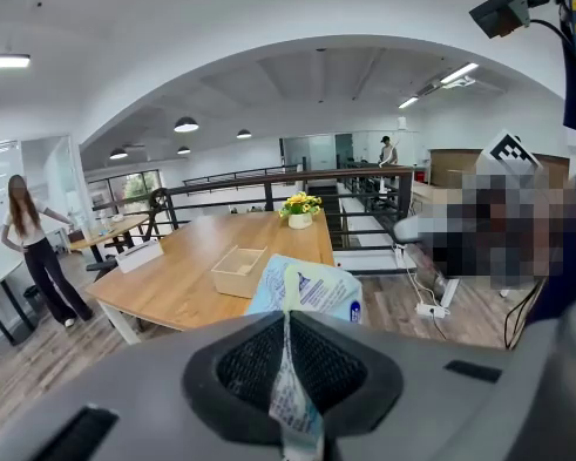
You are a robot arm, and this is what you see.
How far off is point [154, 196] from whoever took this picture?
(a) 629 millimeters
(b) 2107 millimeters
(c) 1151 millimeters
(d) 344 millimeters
c
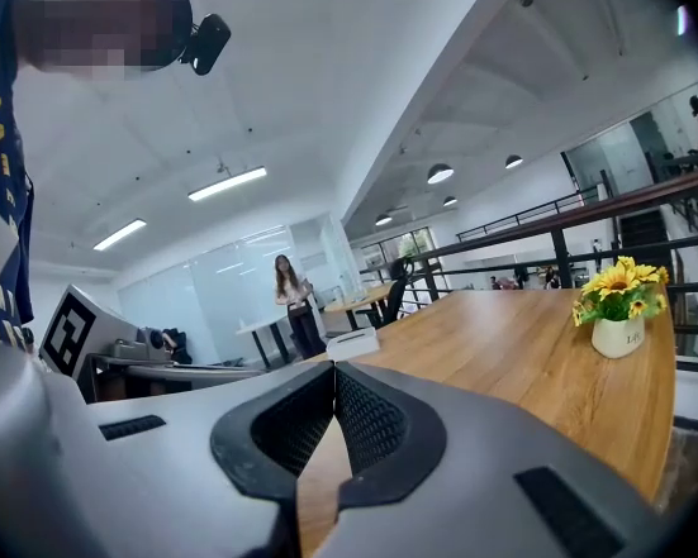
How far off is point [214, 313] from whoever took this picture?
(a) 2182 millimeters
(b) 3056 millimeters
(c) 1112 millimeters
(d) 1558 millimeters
b
